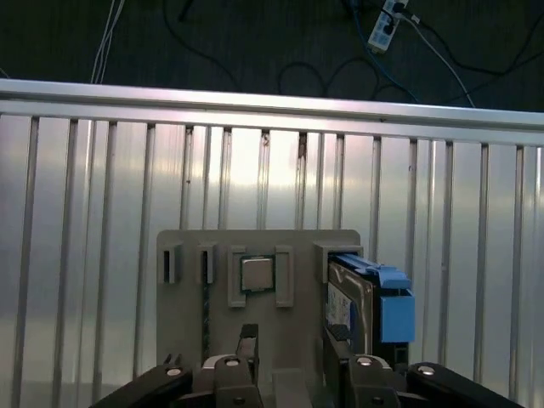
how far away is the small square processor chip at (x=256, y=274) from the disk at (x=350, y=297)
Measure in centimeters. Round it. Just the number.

12

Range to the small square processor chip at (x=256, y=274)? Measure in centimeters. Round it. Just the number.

33

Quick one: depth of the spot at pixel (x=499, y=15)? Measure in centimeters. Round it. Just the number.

125

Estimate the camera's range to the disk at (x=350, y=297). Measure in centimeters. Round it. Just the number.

24

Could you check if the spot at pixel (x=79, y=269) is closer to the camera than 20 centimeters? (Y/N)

N

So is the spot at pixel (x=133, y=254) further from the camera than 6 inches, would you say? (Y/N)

Y

